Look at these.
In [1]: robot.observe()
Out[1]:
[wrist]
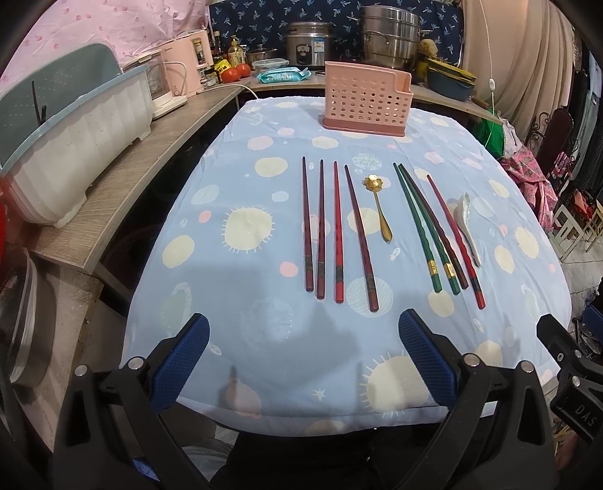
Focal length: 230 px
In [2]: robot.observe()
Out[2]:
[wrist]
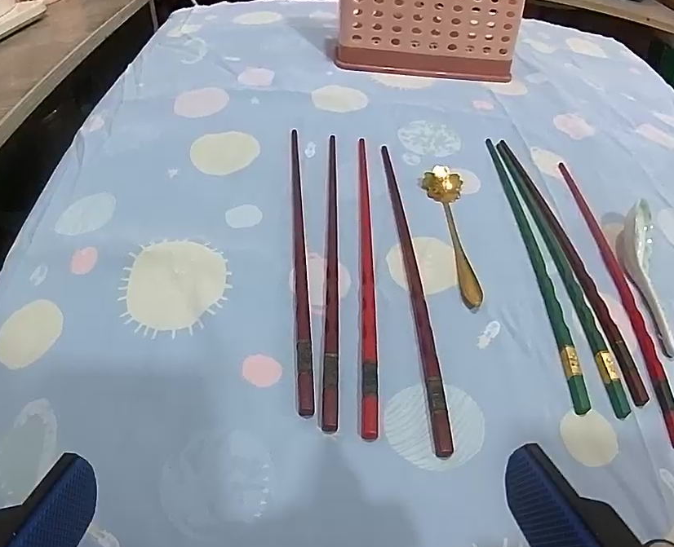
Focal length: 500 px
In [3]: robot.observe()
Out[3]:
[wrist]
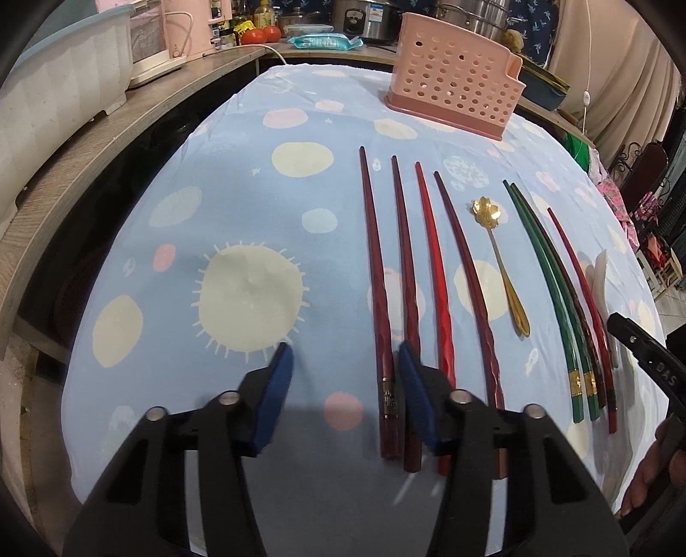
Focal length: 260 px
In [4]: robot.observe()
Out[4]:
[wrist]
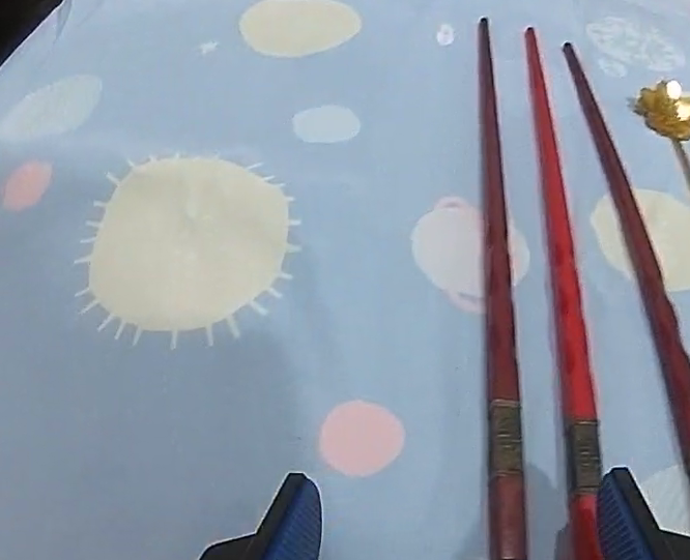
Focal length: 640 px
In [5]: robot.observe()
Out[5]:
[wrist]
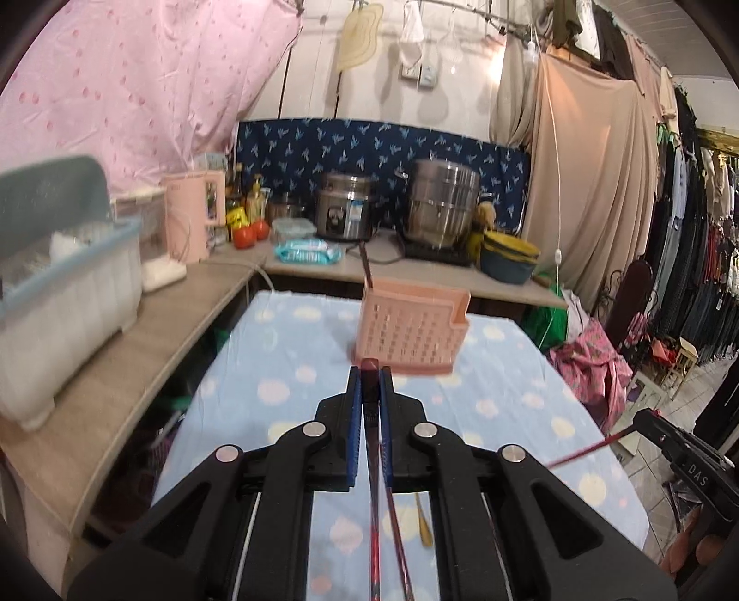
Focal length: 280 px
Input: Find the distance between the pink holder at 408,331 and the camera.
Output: Roughly 44.6 cm from the viewpoint.
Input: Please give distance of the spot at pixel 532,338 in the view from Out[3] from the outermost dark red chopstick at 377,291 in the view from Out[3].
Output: Approximately 11.2 cm.
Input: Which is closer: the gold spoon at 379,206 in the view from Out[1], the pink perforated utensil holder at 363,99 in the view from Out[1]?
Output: It's the gold spoon.
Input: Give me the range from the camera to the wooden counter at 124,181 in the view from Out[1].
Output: Depth: 29.6 cm.
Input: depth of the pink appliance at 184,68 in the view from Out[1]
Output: Roughly 52.8 cm from the viewpoint.
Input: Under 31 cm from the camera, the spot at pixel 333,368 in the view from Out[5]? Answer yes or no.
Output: No.
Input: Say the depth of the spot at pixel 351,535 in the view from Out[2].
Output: 18.9 cm or so.
